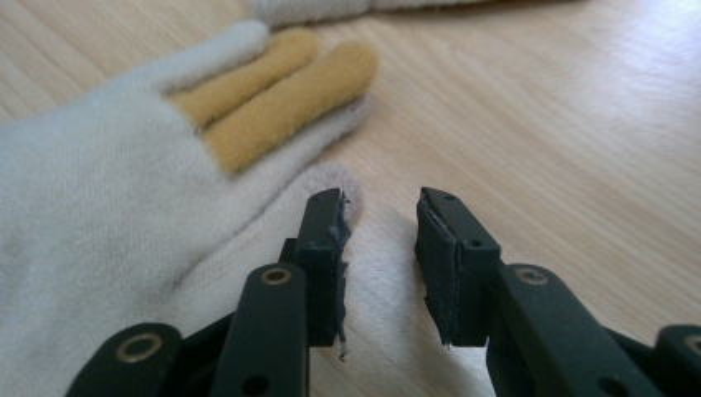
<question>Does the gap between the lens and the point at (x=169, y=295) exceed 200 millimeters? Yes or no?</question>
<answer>No</answer>
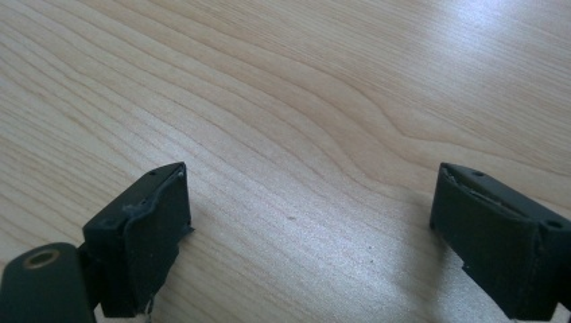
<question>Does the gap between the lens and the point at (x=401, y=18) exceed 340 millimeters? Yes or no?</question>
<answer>No</answer>
